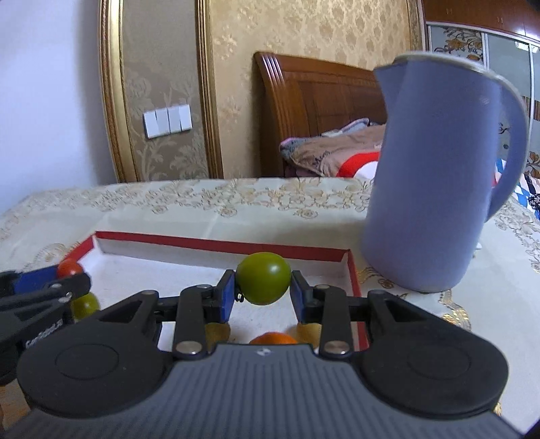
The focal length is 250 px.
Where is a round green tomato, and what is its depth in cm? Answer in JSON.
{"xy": [263, 275], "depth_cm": 13.2}
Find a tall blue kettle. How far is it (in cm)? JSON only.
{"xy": [434, 194], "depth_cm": 19.2}
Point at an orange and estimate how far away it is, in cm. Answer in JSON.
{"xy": [270, 337], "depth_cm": 15.8}
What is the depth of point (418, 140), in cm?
18.9
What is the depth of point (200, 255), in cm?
27.2
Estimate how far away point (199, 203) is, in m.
0.427
